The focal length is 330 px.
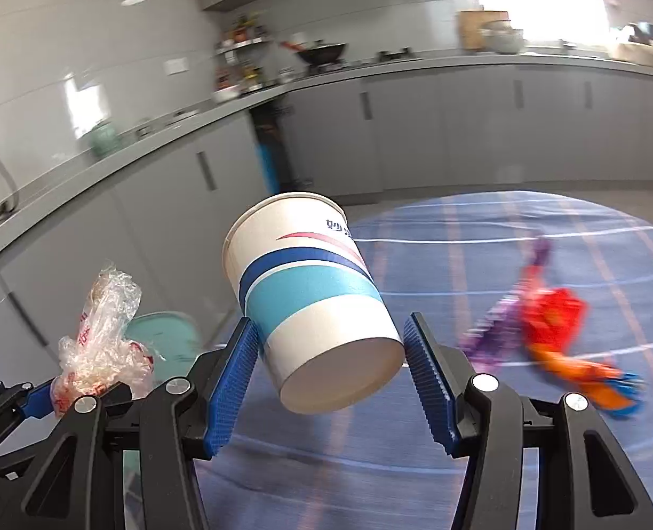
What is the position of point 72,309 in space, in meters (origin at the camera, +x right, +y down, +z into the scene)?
(-0.603, 0.119, 0.610)

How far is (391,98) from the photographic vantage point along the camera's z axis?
4.896ft

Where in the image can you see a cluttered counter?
[384, 60]

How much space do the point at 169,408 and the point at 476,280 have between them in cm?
32.0

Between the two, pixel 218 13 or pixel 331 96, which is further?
pixel 218 13

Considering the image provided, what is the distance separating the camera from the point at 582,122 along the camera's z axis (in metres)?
1.224

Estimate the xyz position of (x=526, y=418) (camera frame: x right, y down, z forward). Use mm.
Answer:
(50, 40, 65)

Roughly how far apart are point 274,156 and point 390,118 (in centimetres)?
72.0

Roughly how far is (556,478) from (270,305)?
0.353 feet

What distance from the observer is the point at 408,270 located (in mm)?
360

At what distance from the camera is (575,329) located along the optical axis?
21.6cm

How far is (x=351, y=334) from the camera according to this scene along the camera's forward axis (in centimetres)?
10.5

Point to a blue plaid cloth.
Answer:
(438, 449)

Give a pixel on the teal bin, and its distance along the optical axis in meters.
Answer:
(166, 332), 0.427 meters

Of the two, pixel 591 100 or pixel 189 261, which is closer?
pixel 189 261

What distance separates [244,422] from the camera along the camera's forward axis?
0.234m

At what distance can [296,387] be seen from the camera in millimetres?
110

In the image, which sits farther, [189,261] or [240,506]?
[189,261]

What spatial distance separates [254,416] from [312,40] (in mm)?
2284

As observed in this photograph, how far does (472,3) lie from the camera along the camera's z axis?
1.425 metres
